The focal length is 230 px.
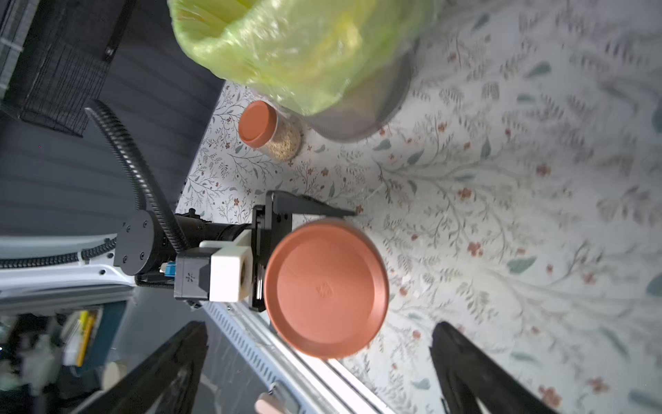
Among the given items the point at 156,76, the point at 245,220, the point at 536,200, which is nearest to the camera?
the point at 536,200

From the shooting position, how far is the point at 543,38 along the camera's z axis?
1.079 feet

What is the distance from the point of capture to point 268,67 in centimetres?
22.0

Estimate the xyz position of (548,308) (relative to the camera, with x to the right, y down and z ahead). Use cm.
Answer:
(27.5, 11.8, 27.9)

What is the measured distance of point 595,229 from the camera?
0.890 feet

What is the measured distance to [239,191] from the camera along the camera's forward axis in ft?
1.945

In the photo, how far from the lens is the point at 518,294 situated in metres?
0.295

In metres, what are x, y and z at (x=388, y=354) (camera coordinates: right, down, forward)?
(0.105, 0.216, 0.356)

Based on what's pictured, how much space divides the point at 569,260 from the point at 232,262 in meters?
0.379

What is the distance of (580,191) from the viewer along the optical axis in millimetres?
283

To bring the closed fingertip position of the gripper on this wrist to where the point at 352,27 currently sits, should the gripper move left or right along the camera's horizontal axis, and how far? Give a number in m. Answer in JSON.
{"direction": "right", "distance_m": 0.027}

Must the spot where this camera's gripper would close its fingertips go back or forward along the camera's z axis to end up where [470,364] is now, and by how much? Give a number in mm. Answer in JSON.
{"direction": "back", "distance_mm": 21}

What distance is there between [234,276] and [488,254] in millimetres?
330

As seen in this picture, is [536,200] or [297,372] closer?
[536,200]

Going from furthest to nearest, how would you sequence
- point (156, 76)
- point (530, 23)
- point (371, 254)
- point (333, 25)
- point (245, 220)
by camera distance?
point (156, 76) → point (245, 220) → point (530, 23) → point (333, 25) → point (371, 254)

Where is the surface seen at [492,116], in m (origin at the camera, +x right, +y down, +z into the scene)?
(0.255, -0.120, 0.344)

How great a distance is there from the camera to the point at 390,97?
15.05 inches

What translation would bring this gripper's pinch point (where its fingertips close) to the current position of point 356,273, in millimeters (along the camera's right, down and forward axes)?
(22, -9, 53)

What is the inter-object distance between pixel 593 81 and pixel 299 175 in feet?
1.496

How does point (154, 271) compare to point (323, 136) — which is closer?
point (154, 271)

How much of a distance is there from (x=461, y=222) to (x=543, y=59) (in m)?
0.239

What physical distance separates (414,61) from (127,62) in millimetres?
668

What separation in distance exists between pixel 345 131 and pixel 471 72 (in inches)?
8.44

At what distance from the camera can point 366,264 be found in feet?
0.484

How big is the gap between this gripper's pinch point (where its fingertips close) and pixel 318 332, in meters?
0.060

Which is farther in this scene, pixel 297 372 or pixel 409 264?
pixel 297 372

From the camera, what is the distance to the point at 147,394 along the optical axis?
6.3 centimetres
